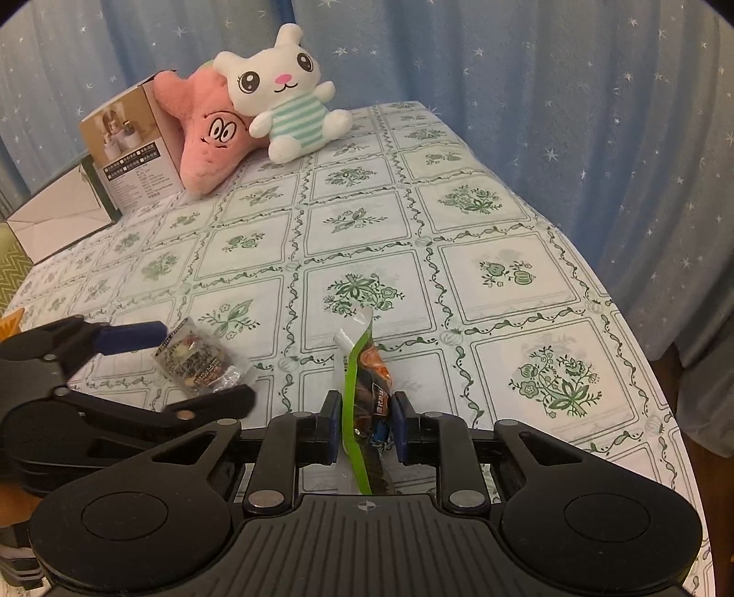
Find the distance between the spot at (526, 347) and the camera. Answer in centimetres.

19 centimetres

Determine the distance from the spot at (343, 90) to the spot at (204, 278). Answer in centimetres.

44 centimetres

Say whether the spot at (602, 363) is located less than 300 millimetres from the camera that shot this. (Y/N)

Y

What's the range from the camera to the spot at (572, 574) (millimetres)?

34 millimetres

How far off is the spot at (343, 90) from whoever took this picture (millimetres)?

507 millimetres

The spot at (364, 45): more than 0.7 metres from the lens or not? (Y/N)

N

